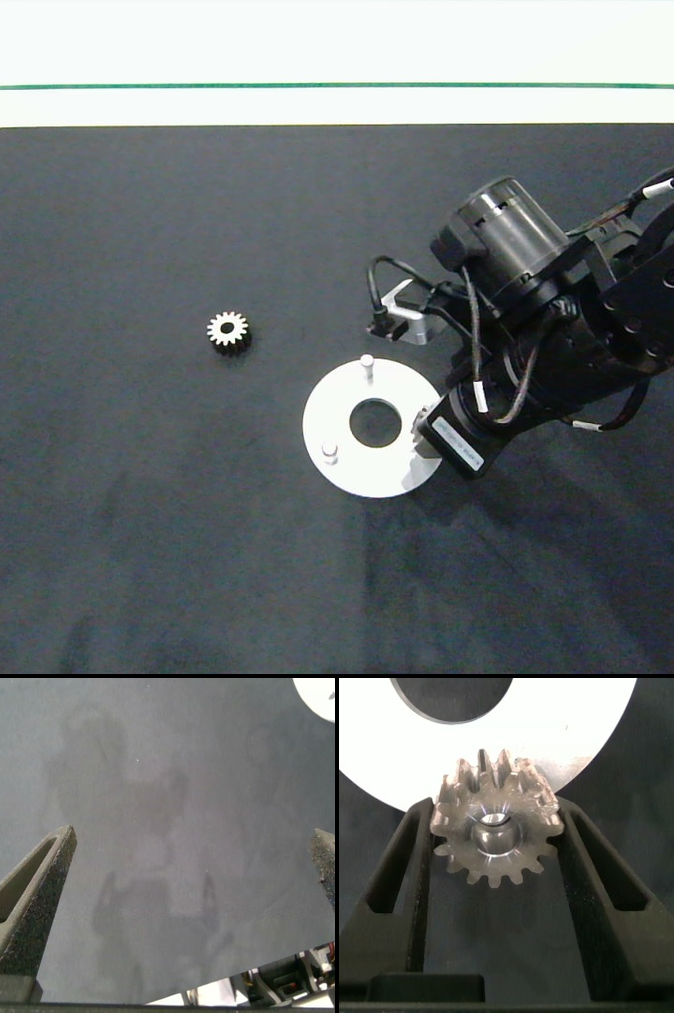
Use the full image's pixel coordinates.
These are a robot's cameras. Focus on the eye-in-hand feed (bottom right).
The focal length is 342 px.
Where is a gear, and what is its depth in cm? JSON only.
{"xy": [495, 831], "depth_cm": 10.7}
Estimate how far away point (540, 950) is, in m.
0.193
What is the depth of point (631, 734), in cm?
13.6
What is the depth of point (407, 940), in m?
0.070
